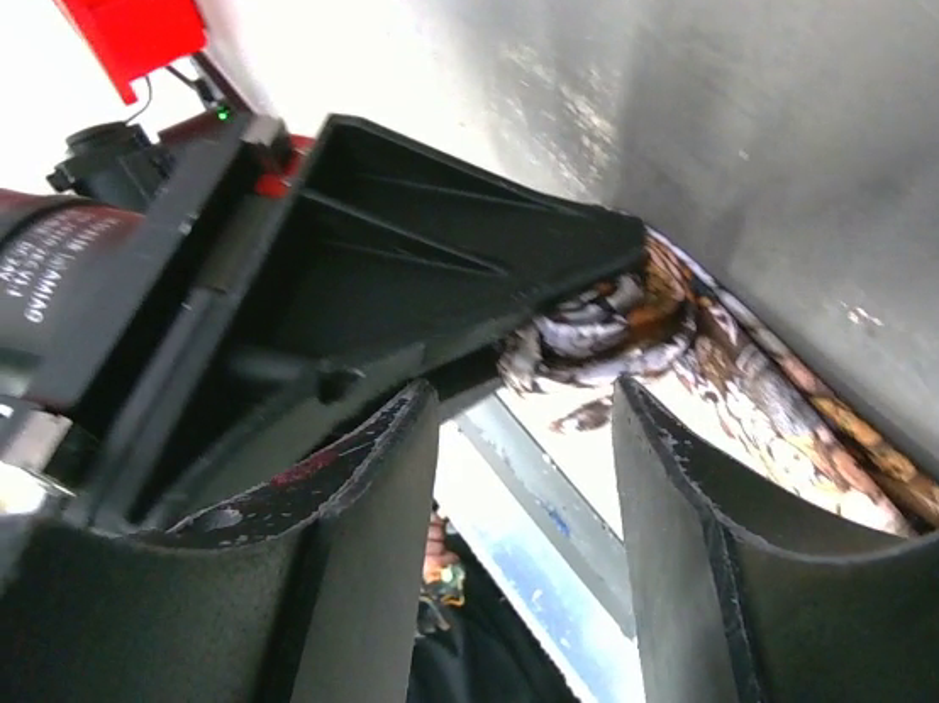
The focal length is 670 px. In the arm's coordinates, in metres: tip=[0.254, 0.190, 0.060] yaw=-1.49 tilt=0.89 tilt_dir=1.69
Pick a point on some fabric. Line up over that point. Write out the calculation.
Fabric: at (665, 326)
Spot straight below the gripper: (678, 286)
Offset right in the picture ≈ 0.008 m
Offset up in the picture ≈ 0.002 m
Picture right, in the arm's axes = (cos(yaw), sin(yaw)) = (cos(-1.49), sin(-1.49)) = (0.081, -0.997)
Picture up, in the arm's axes = (-sin(yaw), cos(yaw)) = (0.997, 0.081)
Move = offset right * picture right + offset up * picture up = 0.008 * (0.081, -0.997) + 0.002 * (0.997, 0.081) = (0.003, -0.008) m
New position = tip + move = (0.254, 0.190) + (0.003, -0.008) = (0.257, 0.182) m
Distance to move = sqrt(0.003^2 + (-0.008)^2) = 0.009 m
Lined up to begin with (within 0.02 m)? 0.009 < 0.02, so yes
